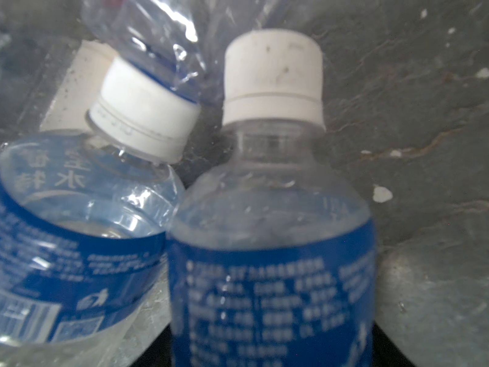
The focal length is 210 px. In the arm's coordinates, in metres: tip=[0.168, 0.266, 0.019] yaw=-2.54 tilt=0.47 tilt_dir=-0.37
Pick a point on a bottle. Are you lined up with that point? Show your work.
Bottle: pixel (88, 191)
Going straight down, the gripper lands at: (278, 286)
Gap right in the image ~ -0.050 m
Gap up in the image ~ 0.051 m
Image right, in the arm's axes = (cos(yaw), sin(yaw)) = (cos(-2.54), sin(-2.54)) = (-0.824, -0.566)
Image up, in the arm's axes = (-sin(yaw), cos(yaw)) = (0.566, -0.824)
Move = gap right * image right + gap up * image up = -0.050 * (-0.824, -0.566) + 0.051 * (0.566, -0.824) = (0.070, -0.014) m
Goal = tip + move = (0.168, 0.266) + (0.070, -0.014) = (0.238, 0.252) m
Length of the move = sqrt(0.070**2 + (-0.014)**2) = 0.071 m
Lined up (within 0.02 m)? 0.071 >= 0.02, so no
